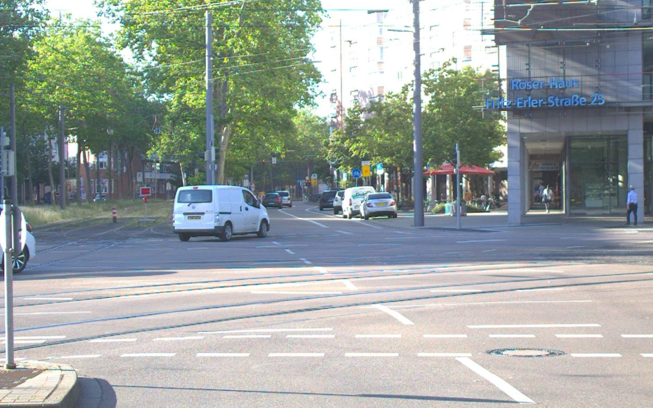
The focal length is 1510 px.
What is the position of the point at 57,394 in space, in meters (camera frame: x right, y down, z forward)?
(-1.91, 1.34, 10.75)

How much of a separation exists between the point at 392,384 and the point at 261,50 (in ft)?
219

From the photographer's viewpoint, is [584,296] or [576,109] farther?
[576,109]

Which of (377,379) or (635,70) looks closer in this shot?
(377,379)

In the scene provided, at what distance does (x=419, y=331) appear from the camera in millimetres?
16731

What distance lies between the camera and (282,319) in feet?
61.2

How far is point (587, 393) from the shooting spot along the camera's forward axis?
11757mm

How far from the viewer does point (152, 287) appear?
985 inches

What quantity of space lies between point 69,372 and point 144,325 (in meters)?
6.01

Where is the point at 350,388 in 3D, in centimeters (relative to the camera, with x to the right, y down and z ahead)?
(19, 144, 1185)

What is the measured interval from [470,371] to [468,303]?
7.46m

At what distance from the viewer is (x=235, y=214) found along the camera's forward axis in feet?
162

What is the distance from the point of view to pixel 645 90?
62.4 meters

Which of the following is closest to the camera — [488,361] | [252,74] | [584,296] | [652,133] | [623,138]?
[488,361]

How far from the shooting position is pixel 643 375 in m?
12.8

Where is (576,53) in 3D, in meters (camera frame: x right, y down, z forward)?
(10.53, -6.33, 63.67)

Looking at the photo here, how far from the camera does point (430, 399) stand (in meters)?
11.3

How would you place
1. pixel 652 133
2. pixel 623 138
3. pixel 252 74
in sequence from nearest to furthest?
pixel 652 133 → pixel 623 138 → pixel 252 74

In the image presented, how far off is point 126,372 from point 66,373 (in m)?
1.11

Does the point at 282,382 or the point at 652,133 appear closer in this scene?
the point at 282,382

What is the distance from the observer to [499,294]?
73.0ft

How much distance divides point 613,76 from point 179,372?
52.0m

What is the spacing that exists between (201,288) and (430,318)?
24.6 ft
